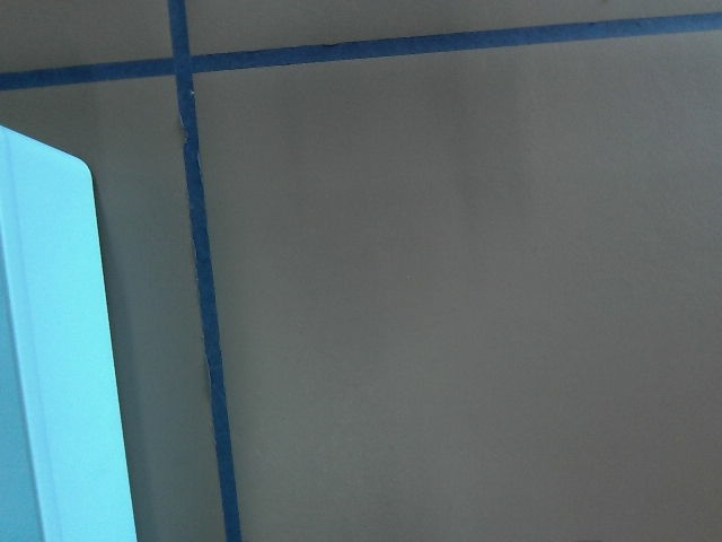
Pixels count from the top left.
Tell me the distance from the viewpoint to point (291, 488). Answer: approx. 339 mm
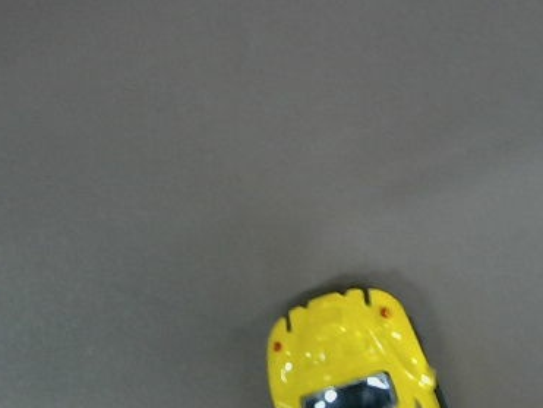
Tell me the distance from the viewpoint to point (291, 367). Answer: approx. 186 mm
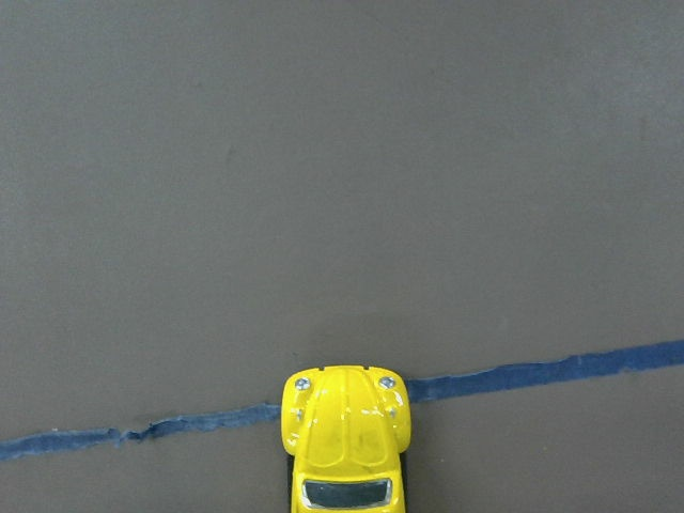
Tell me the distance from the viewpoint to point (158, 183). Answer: approx. 209 mm
